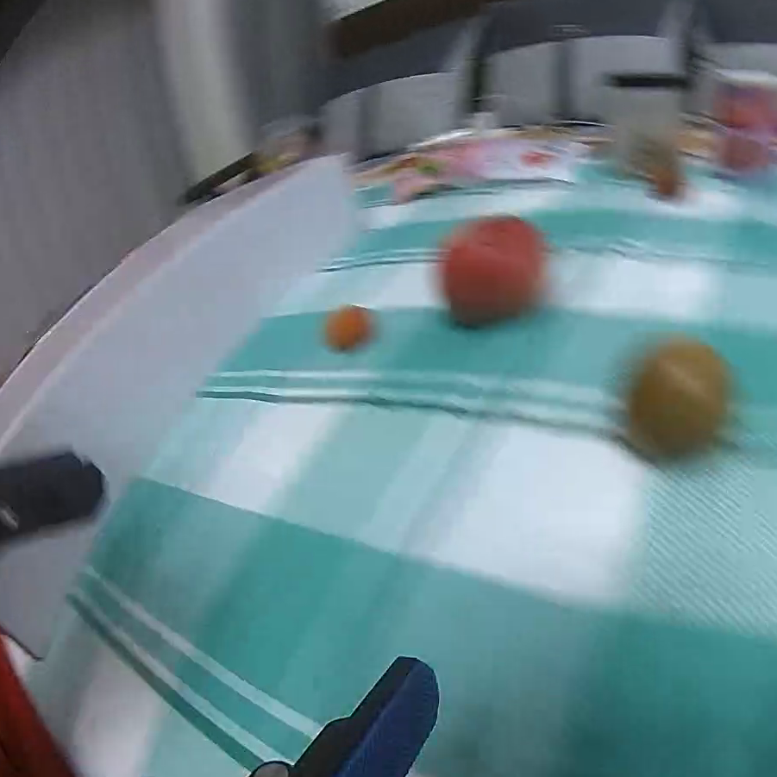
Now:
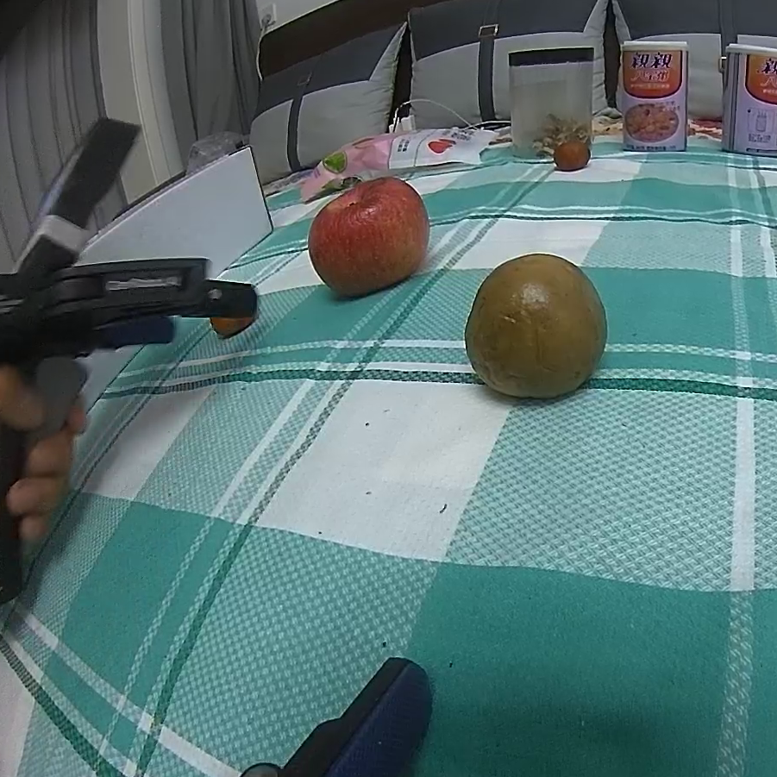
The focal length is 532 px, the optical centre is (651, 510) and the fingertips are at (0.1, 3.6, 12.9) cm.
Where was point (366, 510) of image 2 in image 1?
[529, 554]
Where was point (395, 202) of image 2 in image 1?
[520, 243]
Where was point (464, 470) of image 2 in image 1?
[612, 522]
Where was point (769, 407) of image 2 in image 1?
out of view
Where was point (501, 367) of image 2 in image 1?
[643, 429]
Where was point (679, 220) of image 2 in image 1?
out of view
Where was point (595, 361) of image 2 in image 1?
[717, 422]
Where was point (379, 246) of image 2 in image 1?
[508, 286]
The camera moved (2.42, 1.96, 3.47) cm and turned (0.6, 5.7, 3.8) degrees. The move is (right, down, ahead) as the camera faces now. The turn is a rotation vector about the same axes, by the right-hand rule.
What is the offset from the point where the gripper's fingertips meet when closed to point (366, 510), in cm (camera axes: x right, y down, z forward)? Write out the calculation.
Match in image 1: (529, 554)
Lens distortion: too large to triangulate
Depth by eye ≈ 14.2 cm
Right of the camera ≈ -8.5 cm
Down from the camera ≈ 0.0 cm
From the fingertips = (right, down, depth) − fingertips = (-8.5, 0.0, 14.2) − (0.1, 3.6, 12.9) = (-8.6, -3.6, 1.3) cm
Would the fingertips close on that exact spot? no
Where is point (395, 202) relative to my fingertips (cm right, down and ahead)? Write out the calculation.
Match in image 1: (520, 243)
Lens distortion: too large to triangulate
Depth by eye ≈ 21.2 cm
Right of the camera ≈ -12.9 cm
Down from the camera ≈ -15.6 cm
From the fingertips = (right, down, depth) − fingertips = (-12.9, -15.6, 21.2) − (0.1, 3.6, 12.9) = (-13.0, -19.2, 8.3) cm
Would the fingertips close on that exact spot? no
